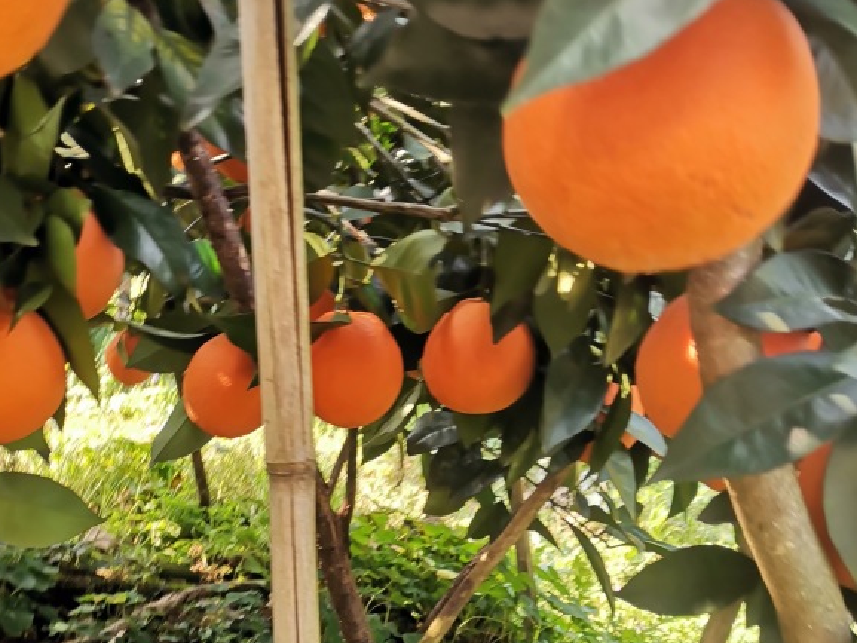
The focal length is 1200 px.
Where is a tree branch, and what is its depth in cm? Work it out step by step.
Location: (217, 219)
Endpoints: (186, 129), (250, 309)
Apparent size = sqrt((250 - 186)^2 + (309 - 129)^2) = 191 px
Real size ≈ 10.9 cm
Depth = focal length * real size / apparent size = 1200 * 10.9 / 191 = 68.5 cm
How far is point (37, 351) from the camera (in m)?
0.599
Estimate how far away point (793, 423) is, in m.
0.414
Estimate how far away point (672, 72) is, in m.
0.341
